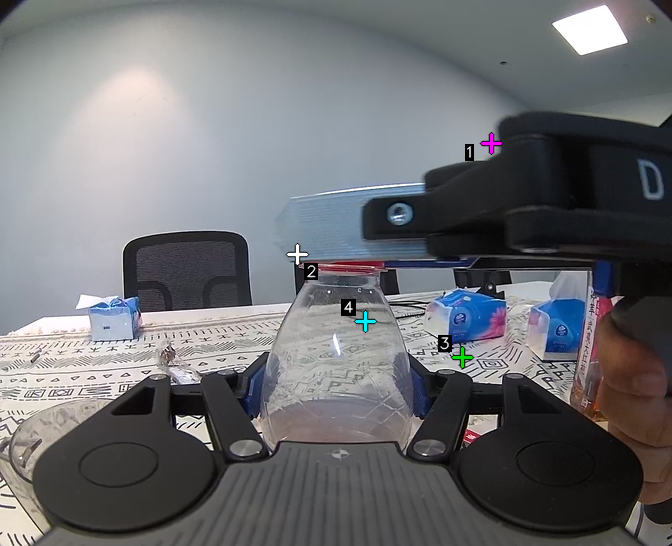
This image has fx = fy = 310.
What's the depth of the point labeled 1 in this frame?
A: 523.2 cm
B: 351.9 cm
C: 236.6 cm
C
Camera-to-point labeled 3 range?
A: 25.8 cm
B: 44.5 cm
B
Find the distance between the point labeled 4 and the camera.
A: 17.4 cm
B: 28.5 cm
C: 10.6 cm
C
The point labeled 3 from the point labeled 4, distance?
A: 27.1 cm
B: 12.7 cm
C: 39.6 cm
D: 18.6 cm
C
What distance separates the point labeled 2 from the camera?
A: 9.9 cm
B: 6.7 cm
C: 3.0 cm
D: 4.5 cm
A
